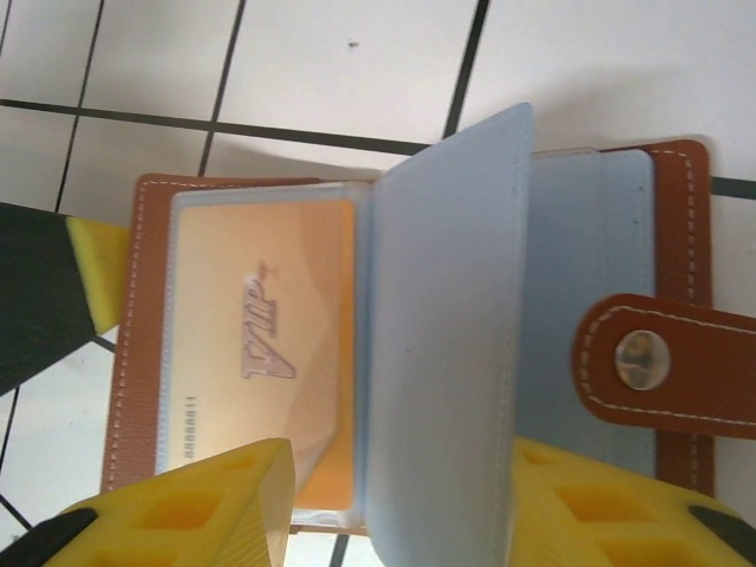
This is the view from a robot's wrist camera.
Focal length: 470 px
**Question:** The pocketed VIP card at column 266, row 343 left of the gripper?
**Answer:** Yes.

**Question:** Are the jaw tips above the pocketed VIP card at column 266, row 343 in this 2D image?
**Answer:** No.

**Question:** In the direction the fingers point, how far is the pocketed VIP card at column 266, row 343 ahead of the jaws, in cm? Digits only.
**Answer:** 4.3

